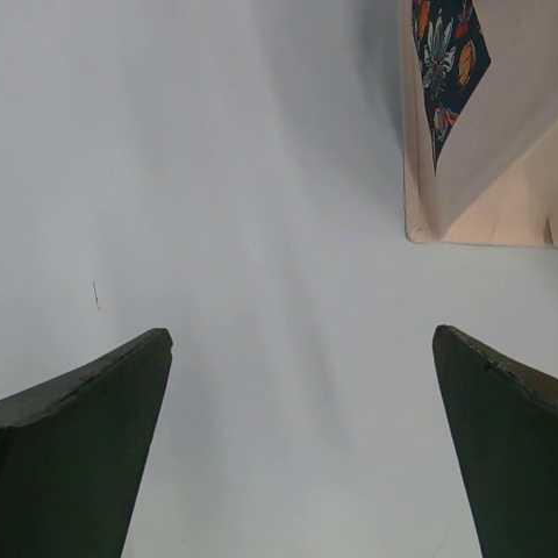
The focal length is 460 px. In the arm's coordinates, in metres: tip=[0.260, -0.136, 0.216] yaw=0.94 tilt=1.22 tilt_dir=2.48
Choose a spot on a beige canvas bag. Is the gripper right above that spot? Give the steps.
Beige canvas bag: at (541, 111)
Spot straight below the gripper: (280, 397)
Offset right in the picture ~ 0.130 m
Offset up in the picture ~ 0.131 m
Picture right, in the arm's axes = (cos(yaw), sin(yaw)) = (cos(0.94), sin(0.94)) = (0.590, 0.808)
Picture up, in the arm's axes = (-sin(yaw), cos(yaw)) = (-0.808, 0.590)
Move = offset right * picture right + offset up * picture up = 0.130 * (0.590, 0.808) + 0.131 * (-0.808, 0.590) = (-0.029, 0.182) m
Goal = tip + move = (0.260, -0.136) + (-0.029, 0.182) = (0.231, 0.046) m
Distance to move = sqrt((-0.029)**2 + 0.182**2) = 0.184 m
Lined up (within 0.02 m)? 0.184 >= 0.02, so no
